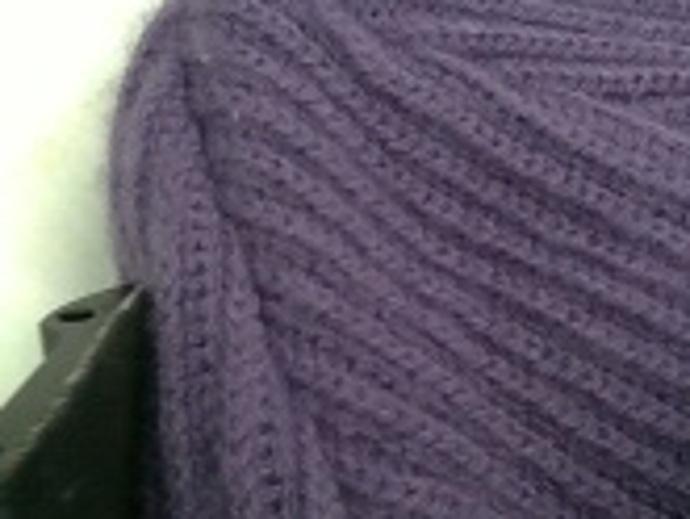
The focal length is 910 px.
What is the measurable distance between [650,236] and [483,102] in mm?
23

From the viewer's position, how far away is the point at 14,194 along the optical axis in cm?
11.8

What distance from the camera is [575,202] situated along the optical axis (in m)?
0.097

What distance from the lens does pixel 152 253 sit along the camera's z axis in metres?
0.095

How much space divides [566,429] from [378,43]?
0.159ft

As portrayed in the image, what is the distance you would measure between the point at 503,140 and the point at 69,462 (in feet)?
0.182

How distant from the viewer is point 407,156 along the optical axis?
100 millimetres

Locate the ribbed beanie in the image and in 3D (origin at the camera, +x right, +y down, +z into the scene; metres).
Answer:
[545, 223], at (0.022, -0.004, 0.097)

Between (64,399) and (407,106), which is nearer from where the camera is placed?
(64,399)

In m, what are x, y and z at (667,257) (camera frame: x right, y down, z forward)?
(0.034, 0.000, 0.095)

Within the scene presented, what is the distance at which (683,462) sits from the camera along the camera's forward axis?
88 mm

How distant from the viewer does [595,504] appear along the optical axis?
0.088 metres

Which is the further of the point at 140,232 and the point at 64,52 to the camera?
the point at 64,52

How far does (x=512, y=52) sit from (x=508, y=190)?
0.067ft

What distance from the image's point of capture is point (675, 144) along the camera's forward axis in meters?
0.100

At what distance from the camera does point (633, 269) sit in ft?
0.310

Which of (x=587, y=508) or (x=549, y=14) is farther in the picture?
(x=549, y=14)

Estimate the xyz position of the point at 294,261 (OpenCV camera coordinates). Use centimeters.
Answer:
(-0.5, 0.0, 9.5)
